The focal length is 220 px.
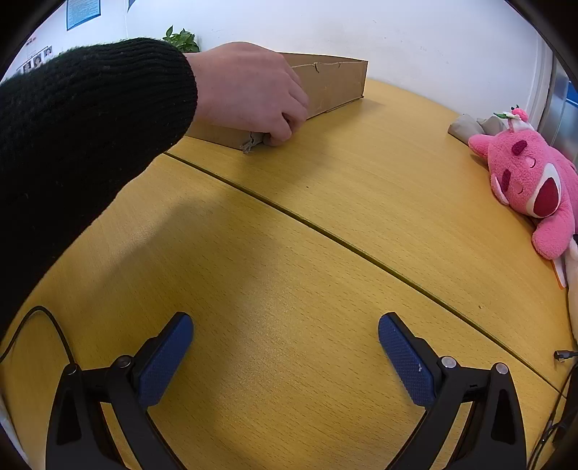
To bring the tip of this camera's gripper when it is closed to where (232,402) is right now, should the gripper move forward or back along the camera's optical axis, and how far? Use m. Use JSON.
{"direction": "back", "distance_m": 0.033}

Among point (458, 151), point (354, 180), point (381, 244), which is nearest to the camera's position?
point (381, 244)

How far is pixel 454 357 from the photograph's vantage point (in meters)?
0.10

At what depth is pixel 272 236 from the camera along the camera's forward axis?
0.17 m

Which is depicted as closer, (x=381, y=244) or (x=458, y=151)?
(x=381, y=244)

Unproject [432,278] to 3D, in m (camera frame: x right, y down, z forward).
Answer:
(0.109, 0.022, 0.139)

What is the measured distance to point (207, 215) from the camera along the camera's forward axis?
0.18 metres

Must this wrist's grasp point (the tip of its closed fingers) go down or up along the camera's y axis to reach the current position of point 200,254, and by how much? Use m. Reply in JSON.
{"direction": "up", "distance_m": 0.032}

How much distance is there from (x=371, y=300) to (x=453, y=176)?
8.81 inches

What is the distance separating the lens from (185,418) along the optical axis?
0.288 feet

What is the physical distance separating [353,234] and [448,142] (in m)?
0.32

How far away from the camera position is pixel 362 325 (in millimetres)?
123

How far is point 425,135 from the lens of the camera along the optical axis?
285mm

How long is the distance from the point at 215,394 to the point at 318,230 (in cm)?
13.4

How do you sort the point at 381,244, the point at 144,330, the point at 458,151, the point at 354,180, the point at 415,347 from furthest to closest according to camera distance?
the point at 458,151 → the point at 354,180 → the point at 381,244 → the point at 144,330 → the point at 415,347

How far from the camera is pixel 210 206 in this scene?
0.613ft

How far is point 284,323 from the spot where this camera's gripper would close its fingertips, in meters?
0.009

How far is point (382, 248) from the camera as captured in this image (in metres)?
0.16

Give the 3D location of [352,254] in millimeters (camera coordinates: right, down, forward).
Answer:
(47, 4, 154)

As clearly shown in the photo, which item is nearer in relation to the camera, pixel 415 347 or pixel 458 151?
pixel 415 347

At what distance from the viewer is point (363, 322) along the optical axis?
124mm

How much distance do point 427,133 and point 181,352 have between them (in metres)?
0.44

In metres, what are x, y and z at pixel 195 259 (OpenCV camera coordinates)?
(-0.067, 0.008, 0.154)

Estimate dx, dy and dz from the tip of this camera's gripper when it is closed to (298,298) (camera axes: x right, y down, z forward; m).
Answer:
(0.006, -0.006, 0.006)

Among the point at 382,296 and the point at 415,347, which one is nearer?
the point at 415,347

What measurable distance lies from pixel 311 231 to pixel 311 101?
0.710 feet

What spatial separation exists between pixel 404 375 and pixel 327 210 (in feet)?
0.44
